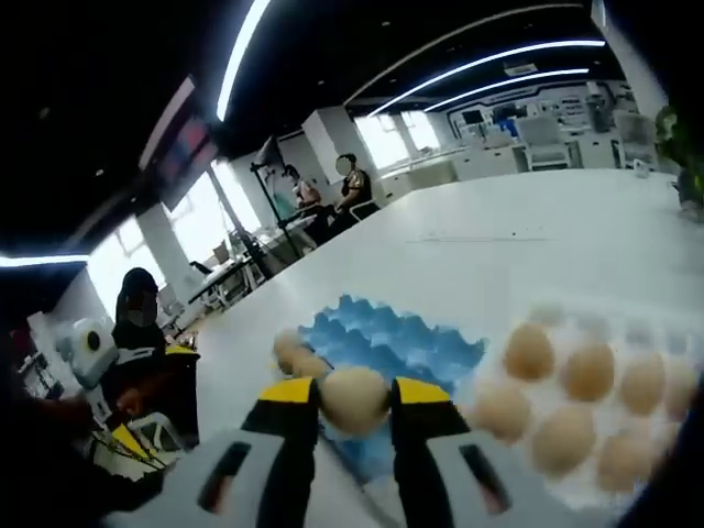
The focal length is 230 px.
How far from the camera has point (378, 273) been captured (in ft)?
1.50

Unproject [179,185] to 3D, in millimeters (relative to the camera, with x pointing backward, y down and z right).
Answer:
(-739, -376, -762)

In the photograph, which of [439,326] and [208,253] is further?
[208,253]

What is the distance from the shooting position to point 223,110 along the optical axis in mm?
2024

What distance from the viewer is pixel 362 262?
0.55m

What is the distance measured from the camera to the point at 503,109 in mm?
3422

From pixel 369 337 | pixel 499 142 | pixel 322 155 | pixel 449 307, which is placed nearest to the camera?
pixel 369 337

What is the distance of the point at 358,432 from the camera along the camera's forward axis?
9.3 cm

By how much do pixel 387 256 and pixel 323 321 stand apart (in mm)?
245

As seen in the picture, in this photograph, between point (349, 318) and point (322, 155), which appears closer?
point (349, 318)

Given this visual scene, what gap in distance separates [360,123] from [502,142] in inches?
160.77

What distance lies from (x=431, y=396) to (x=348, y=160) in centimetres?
264.6

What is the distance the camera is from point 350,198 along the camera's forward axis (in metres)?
2.26

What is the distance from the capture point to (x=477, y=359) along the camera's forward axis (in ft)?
0.52

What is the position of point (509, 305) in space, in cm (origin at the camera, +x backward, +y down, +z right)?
(-22.4, 3.9, 18.1)

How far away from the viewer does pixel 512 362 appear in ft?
0.42

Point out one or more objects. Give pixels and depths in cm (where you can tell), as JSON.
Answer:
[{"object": "pale tan egg", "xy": [353, 398], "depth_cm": 9.7}, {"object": "blue egg tray", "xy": [407, 345], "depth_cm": 21.3}, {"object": "white tray", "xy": [595, 493]}]

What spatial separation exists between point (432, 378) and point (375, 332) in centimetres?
9.6
